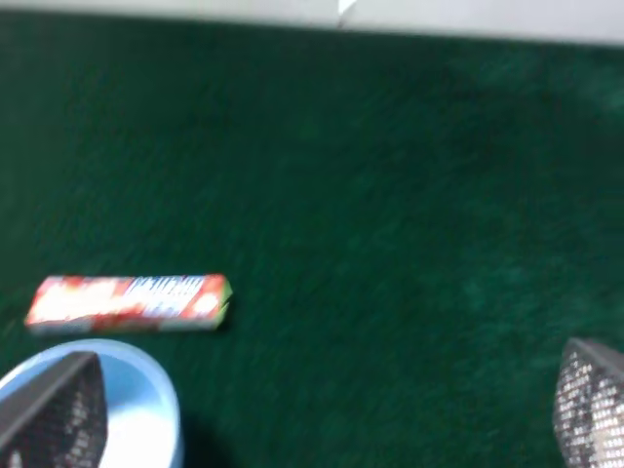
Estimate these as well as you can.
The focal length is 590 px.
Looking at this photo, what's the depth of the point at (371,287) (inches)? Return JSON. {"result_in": 17.2}
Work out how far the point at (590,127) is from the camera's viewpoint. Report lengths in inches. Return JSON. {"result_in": 21.6}
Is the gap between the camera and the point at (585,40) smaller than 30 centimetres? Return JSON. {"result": false}
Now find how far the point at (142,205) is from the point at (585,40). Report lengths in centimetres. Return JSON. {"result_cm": 49.2}
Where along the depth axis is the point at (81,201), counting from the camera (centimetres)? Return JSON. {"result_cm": 49.1}
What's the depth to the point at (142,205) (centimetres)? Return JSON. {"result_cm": 48.9}
